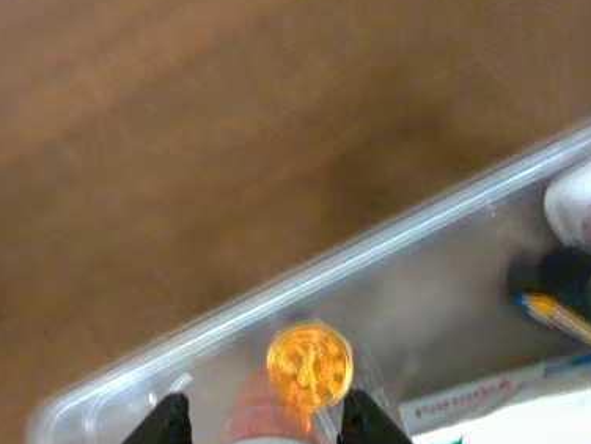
Along the camera's viewing axis, point (245, 131) is thirty-one centimetres out.
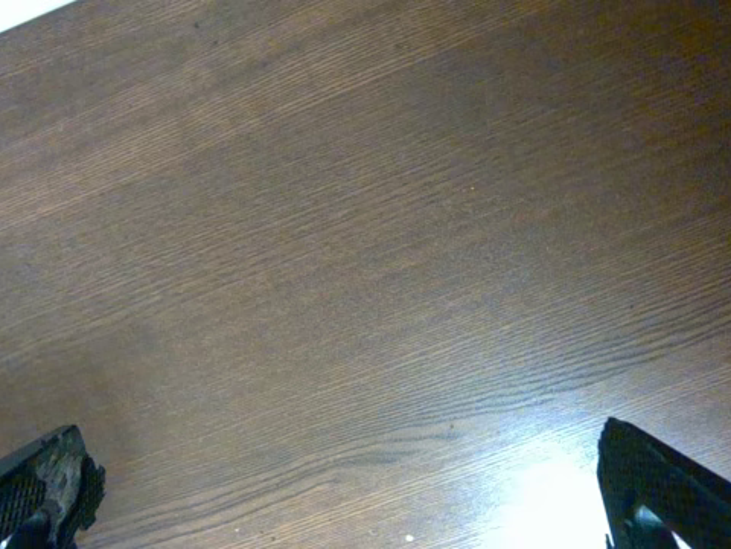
Along the camera's viewing axis, point (711, 385) is thirty-nine centimetres out.
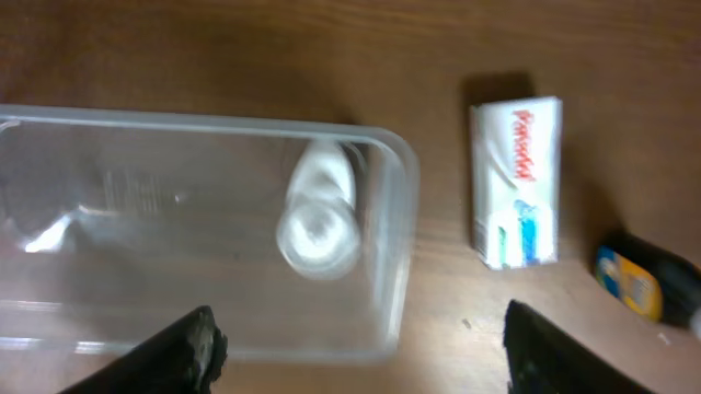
Along the camera's viewing axis, point (309, 94) is twenty-six centimetres out.
